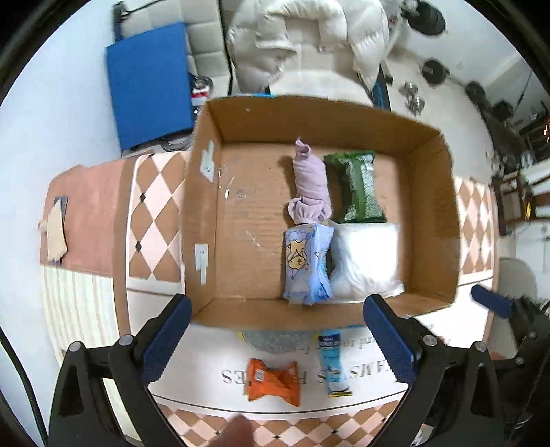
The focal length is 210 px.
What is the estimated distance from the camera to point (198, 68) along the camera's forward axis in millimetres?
578

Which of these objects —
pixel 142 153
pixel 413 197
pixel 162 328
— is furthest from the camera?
pixel 142 153

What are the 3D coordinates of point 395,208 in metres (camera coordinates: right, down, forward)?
(0.200, -0.046, 0.314)

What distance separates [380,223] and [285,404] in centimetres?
33.9

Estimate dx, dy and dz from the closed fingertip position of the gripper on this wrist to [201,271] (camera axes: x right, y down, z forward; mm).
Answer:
(-93, 9, 115)

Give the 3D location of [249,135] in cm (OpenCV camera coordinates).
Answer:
(-4.3, -15.6, 29.5)

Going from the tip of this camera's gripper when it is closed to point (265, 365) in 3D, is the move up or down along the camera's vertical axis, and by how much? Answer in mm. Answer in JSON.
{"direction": "down", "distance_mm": 169}

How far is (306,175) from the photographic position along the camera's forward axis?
0.939ft

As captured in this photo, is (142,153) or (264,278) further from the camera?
(142,153)

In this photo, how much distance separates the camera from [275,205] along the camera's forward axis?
12.10 inches

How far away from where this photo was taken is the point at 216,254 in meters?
0.296

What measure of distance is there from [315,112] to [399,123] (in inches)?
5.23

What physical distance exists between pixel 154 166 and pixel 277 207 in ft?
0.770

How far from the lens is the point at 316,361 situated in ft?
0.970

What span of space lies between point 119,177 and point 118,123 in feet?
1.358

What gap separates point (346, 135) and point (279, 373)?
390mm

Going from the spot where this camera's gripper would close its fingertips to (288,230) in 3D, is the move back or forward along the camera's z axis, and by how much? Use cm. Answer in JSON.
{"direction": "forward", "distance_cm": 16.3}

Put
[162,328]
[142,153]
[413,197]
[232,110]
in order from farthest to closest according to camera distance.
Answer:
[142,153], [413,197], [232,110], [162,328]

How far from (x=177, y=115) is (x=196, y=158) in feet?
1.579

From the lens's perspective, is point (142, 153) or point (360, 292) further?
point (142, 153)

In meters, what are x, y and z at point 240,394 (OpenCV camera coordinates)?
(-0.064, 0.270, 0.280)

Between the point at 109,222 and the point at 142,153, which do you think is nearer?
the point at 109,222

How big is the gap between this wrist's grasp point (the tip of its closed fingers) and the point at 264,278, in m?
0.171

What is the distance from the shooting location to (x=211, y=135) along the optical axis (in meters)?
0.263

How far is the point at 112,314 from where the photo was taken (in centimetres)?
27.7

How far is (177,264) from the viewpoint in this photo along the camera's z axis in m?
0.299

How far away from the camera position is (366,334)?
304 millimetres
